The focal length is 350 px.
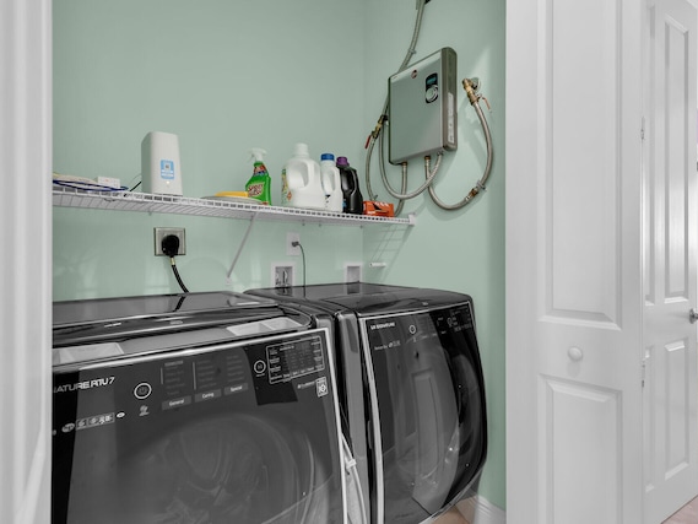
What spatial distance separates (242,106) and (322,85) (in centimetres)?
55

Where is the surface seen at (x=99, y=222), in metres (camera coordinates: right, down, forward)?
(-0.99, -0.16, 1.44)

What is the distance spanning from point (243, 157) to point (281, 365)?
1197mm

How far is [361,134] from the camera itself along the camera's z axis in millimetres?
2293

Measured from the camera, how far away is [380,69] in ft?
7.17

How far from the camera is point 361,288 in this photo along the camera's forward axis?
6.18 feet

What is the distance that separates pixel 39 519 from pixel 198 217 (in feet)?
4.45

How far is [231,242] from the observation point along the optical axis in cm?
175

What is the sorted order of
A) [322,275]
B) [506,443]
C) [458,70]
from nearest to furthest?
[506,443]
[458,70]
[322,275]

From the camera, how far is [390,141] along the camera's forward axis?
201 cm

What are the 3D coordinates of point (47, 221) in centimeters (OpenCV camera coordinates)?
(-43, -6, 52)

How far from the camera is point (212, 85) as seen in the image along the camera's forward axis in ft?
5.61

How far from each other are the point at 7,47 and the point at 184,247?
1441mm

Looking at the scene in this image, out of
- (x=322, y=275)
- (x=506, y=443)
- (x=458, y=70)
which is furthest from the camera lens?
(x=322, y=275)

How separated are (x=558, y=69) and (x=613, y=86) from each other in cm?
21

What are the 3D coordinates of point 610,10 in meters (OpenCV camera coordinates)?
(0.87, -0.84, 1.15)

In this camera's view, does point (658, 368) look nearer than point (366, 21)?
Yes

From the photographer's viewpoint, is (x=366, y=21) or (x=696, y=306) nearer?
(x=696, y=306)

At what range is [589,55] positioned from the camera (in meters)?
1.21

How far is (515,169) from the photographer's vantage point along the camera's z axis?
4.54ft

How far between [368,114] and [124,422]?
207 centimetres

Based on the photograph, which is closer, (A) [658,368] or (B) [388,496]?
(B) [388,496]

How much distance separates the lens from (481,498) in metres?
1.62
